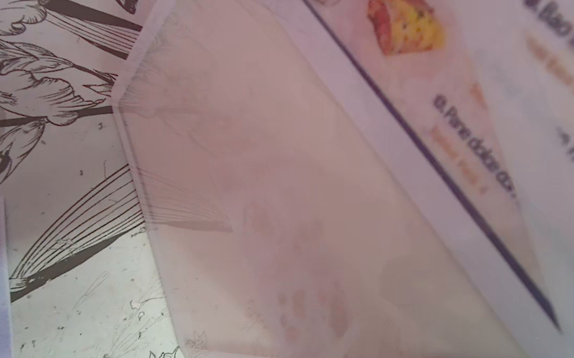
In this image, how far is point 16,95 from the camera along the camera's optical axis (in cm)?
22.5

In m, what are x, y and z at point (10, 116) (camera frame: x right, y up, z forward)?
(-0.161, 0.034, 0.221)

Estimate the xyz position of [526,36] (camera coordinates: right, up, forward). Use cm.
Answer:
(4.6, 2.6, 6.7)

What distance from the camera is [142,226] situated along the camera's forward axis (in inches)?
9.21

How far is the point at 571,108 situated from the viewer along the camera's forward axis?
0.208 feet

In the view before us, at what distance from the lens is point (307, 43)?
0.11m

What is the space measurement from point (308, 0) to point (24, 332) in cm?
21.8

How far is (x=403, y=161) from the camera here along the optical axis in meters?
0.09

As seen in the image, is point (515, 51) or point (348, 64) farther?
point (348, 64)

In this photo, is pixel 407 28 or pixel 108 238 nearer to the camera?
pixel 407 28

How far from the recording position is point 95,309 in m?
0.21

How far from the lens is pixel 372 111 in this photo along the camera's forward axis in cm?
9.6

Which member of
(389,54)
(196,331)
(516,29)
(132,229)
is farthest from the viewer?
(132,229)

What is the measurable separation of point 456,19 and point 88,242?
8.78 inches

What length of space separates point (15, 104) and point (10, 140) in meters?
0.02

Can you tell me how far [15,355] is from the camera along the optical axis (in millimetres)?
197

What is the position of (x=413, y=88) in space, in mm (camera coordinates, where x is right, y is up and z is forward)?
(31, 21, 86)

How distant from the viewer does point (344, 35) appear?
3.87 inches

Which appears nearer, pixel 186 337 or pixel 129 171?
pixel 186 337

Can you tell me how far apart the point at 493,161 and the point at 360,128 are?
0.04 metres

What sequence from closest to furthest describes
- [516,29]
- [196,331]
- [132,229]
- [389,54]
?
[516,29] < [389,54] < [196,331] < [132,229]

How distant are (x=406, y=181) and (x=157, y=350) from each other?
196 mm
